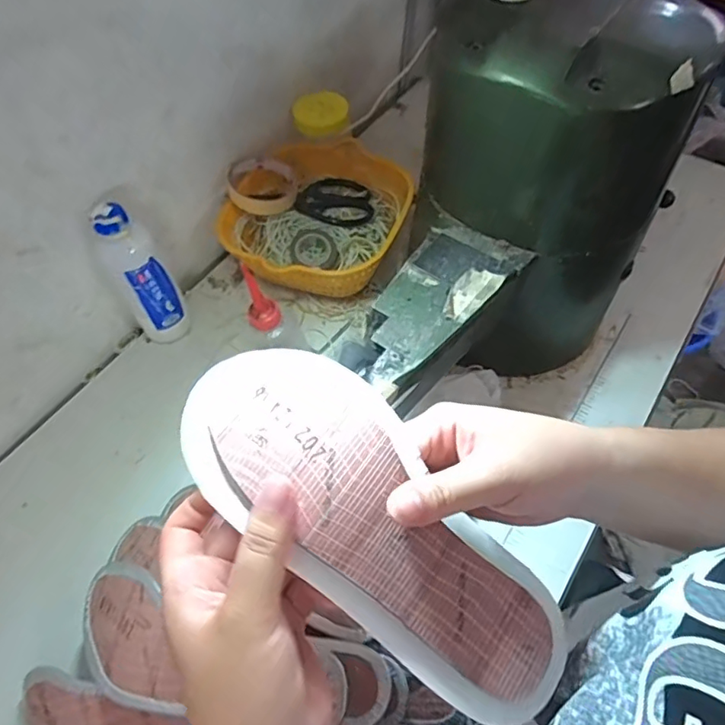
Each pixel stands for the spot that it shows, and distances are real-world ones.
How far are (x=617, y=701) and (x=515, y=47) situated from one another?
0.377 metres

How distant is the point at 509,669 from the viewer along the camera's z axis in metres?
0.269

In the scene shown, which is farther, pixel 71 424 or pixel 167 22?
pixel 71 424

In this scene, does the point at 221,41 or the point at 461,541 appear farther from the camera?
the point at 221,41

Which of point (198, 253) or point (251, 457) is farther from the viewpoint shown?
point (198, 253)

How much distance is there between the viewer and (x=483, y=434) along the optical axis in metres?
0.282

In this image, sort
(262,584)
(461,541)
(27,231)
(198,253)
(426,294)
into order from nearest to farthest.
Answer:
(262,584), (461,541), (426,294), (27,231), (198,253)

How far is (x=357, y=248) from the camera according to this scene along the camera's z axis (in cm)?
64.2

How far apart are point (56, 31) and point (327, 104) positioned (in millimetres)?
341

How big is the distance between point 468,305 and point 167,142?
0.374m

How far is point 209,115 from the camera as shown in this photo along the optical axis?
1.983ft

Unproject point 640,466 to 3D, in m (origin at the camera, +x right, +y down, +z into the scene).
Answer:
(0.148, 0.055, 0.290)

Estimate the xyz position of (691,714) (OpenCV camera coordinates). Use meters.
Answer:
(0.126, 0.135, 0.210)

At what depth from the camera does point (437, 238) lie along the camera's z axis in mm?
465

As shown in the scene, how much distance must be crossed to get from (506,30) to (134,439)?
50.0 cm

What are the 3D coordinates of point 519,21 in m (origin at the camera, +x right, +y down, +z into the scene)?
(0.105, -0.228, 0.366)

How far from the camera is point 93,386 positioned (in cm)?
60.8

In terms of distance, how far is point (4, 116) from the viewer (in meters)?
0.423

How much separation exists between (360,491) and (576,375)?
0.419 m

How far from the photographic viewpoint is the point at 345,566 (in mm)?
250

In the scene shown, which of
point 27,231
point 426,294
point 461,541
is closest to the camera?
point 461,541

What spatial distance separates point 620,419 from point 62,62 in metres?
0.606

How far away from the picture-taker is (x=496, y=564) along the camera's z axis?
0.282 meters
